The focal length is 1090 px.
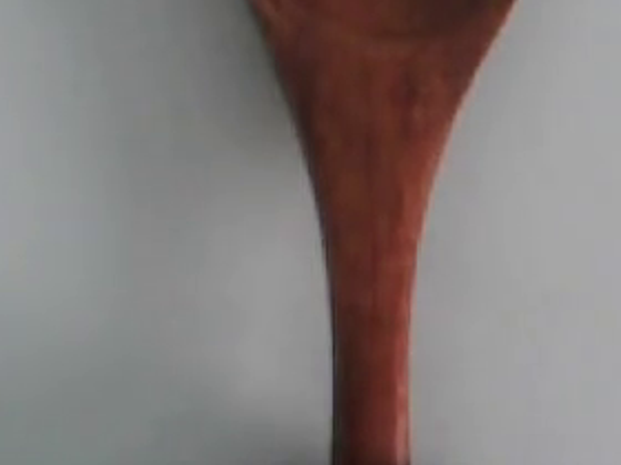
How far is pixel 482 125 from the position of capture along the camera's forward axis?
13.3 cm

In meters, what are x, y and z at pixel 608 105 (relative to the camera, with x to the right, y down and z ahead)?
(0.037, -0.016, 0.133)

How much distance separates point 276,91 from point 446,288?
32mm

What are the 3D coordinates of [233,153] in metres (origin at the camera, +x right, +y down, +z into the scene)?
(-0.009, -0.009, 0.133)

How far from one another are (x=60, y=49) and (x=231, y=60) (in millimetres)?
20

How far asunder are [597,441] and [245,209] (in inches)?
2.01

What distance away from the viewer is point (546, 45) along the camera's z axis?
0.13 metres

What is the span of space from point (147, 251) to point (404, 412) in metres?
0.04

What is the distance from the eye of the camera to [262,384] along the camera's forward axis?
5.14 inches

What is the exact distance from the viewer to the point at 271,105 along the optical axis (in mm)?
133

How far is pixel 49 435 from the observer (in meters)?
0.13

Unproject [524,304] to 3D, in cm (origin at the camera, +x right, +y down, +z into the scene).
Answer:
(2.6, 0.9, 13.1)

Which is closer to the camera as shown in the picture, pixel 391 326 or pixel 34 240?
pixel 391 326

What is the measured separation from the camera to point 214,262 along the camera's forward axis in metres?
0.13

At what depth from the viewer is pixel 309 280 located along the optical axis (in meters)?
0.13

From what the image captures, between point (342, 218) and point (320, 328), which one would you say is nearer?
point (342, 218)

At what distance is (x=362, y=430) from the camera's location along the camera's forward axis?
106mm

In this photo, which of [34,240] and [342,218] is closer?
[342,218]

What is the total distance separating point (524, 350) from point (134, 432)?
0.156 feet

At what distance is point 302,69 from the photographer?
111mm

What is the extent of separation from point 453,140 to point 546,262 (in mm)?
19
